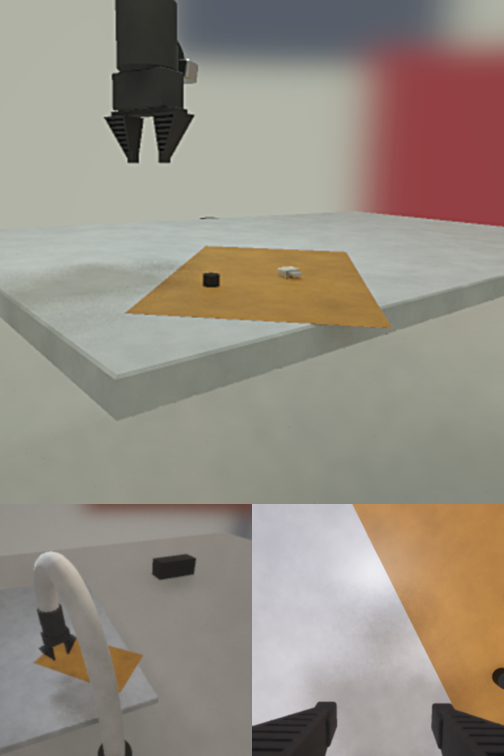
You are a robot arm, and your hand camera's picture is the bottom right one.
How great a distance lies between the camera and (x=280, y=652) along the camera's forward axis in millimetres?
230

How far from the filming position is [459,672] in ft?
0.76

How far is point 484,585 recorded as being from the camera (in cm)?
21.8

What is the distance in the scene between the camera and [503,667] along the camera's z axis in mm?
230

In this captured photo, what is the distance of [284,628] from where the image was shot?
8.92 inches

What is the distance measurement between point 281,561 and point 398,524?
109mm

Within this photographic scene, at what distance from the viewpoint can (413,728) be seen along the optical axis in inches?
9.51

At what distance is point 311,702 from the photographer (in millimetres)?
238

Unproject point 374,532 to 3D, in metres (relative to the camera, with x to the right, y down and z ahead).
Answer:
(-0.003, -0.087, 0.212)

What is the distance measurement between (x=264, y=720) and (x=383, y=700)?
12.2 centimetres

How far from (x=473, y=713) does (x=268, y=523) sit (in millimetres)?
262

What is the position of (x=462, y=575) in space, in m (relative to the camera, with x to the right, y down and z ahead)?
(0.077, -0.050, 0.217)

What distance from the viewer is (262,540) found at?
0.21m

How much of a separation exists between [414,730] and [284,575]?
195mm

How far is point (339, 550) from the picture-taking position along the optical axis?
215 millimetres

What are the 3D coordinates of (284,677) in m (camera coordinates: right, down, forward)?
(-0.091, 0.046, 0.234)
